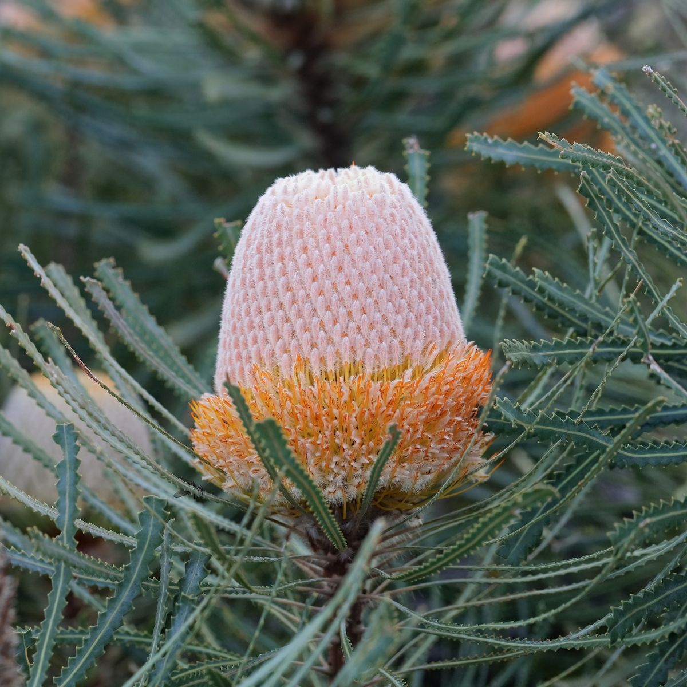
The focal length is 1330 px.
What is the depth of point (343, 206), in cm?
42.8
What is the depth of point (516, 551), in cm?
42.0
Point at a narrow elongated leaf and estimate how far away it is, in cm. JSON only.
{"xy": [477, 535], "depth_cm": 37.1}
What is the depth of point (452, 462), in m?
0.423
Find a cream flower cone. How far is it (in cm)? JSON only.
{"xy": [343, 344], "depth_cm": 41.6}
